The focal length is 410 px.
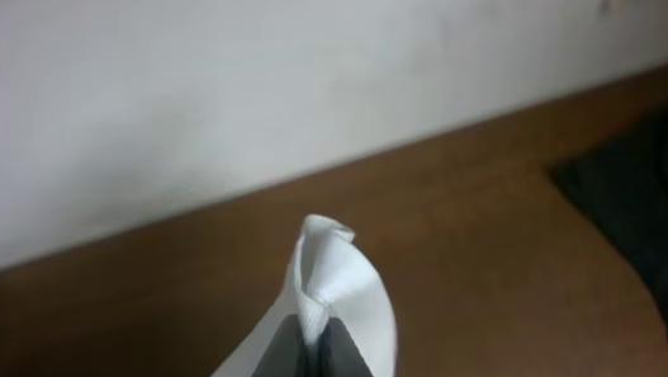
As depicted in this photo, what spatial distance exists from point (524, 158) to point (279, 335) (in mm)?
563

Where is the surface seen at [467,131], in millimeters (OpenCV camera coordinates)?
(194, -84, 613)

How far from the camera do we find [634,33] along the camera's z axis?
0.548 m

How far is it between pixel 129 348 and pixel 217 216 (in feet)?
0.695

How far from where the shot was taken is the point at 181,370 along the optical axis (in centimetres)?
49.8

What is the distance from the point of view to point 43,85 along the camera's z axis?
1.347 ft

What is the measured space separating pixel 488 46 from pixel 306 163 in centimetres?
28.5

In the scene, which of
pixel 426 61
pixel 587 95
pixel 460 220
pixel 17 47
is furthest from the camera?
pixel 587 95

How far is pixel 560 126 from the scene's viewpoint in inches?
23.12

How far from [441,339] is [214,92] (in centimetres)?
38.0

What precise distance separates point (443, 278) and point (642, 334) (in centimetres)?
19.9

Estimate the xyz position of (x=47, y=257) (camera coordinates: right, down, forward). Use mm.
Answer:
(-463, 111, 635)

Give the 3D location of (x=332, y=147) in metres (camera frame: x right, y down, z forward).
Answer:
(-0.003, -0.059, 0.595)

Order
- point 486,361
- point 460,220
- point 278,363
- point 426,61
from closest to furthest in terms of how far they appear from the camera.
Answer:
point 278,363
point 486,361
point 426,61
point 460,220

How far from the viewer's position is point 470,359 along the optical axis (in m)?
0.447

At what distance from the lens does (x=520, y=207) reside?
53.2cm

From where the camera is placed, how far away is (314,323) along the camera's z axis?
87 mm

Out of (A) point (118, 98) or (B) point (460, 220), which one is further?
(B) point (460, 220)

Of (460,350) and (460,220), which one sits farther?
(460,220)

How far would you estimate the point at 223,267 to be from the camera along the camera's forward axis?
56.7 centimetres

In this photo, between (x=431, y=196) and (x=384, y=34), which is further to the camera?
(x=431, y=196)

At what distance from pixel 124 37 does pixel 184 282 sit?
1.079 ft

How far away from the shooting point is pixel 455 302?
1.583 ft
